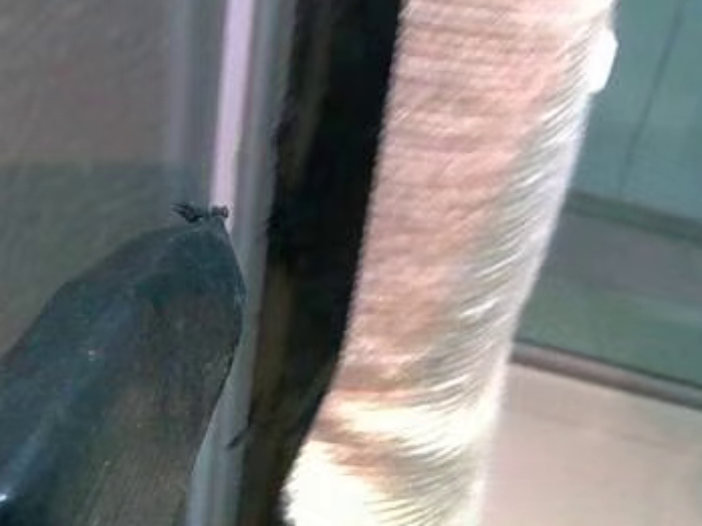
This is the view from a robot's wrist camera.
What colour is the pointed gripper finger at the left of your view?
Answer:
Dark grey or black
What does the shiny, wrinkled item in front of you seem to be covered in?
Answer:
It seems to be covered in thin, clear plastic.
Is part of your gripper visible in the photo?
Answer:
Yes, part of the gripper is visible on the left.
Pixel column 309, row 506: less than 5.1 cm from camera? Write 1 for yes and 0 for no.
Answer:
0
How far away from the viewer does pixel column 315, row 37 sit?
Answer:
Roughly 9.3 cm.
What's the camera depth reading for the spot @ column 489, row 105?
Answer:
Roughly 9.7 cm.
